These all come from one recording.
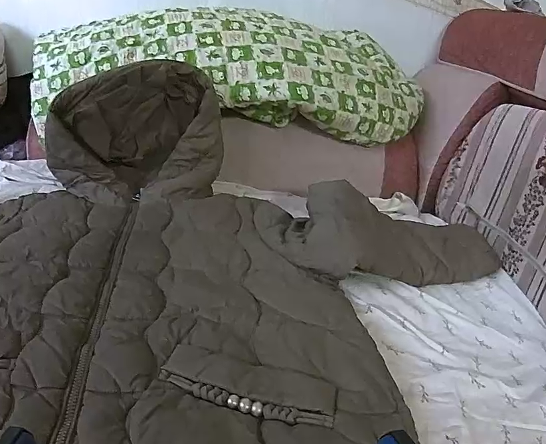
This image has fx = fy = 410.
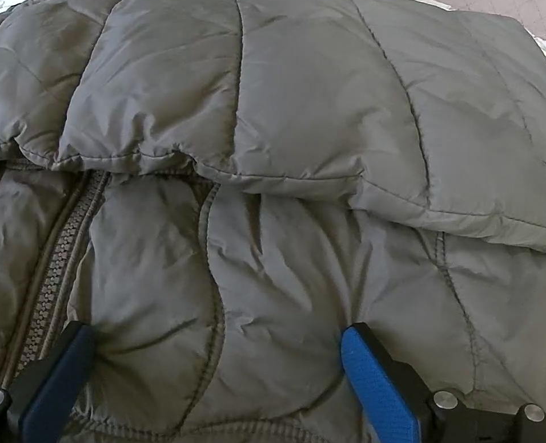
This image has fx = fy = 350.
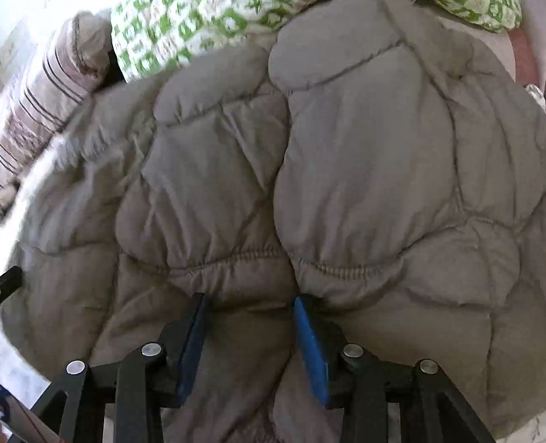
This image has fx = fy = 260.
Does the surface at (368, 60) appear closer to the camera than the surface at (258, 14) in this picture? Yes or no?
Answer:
yes
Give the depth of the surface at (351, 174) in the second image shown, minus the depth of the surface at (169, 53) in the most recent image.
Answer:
-0.185 m
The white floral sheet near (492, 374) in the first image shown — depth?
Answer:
0.417 m
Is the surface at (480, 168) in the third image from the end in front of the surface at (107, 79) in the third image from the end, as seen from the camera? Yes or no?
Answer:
no
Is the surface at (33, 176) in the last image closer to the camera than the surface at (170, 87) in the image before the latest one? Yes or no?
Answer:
no
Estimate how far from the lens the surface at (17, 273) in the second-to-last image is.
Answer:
0.100 m
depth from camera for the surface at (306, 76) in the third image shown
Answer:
0.129 m
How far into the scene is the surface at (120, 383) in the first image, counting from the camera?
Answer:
0.280 m
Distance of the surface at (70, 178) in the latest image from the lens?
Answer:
0.172 m
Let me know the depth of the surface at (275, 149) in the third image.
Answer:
0.133 m
